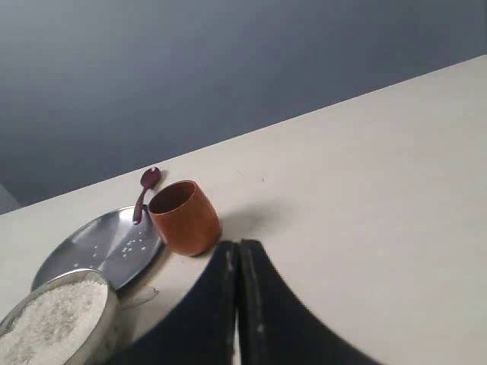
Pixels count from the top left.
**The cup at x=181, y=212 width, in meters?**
0.069 meters

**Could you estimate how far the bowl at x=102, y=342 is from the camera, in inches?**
13.5 inches

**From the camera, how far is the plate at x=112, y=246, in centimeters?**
55.5 centimeters

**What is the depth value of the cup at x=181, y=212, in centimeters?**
42.4 centimeters

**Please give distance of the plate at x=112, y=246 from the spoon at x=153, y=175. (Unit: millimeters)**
172 millimeters

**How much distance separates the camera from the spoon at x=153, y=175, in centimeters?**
69.0 centimeters

